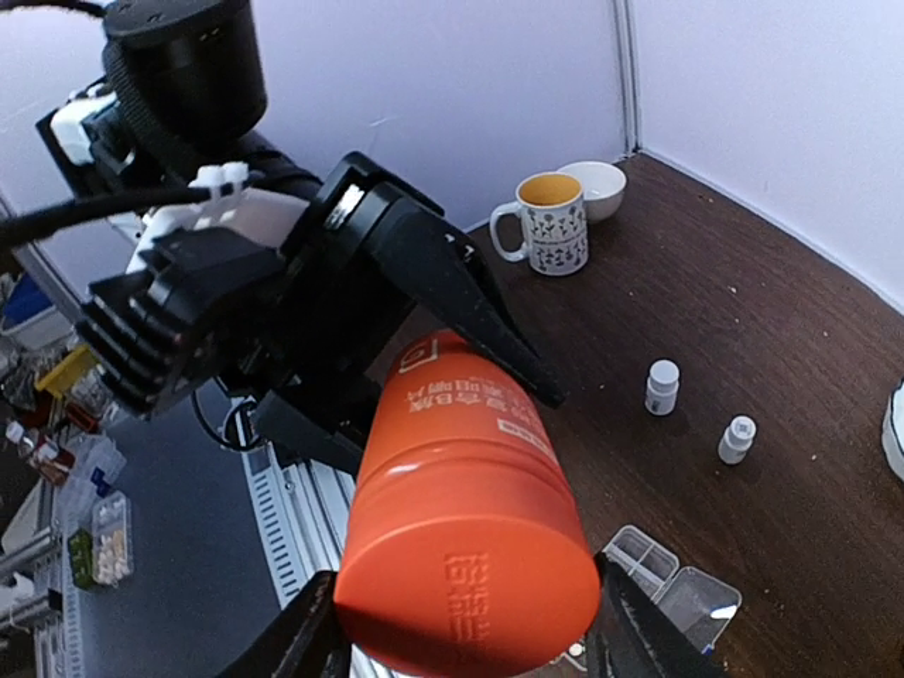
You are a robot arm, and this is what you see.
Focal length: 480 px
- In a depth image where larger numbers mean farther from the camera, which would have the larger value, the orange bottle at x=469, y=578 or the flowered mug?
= the flowered mug
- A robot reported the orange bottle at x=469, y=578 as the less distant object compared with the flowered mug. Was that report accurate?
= yes
